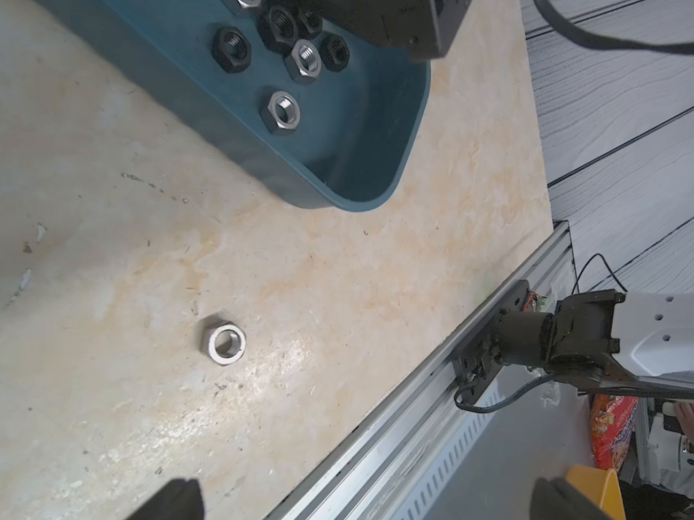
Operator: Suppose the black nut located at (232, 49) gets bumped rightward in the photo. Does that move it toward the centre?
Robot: yes
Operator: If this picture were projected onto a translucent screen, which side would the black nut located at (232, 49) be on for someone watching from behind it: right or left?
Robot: right
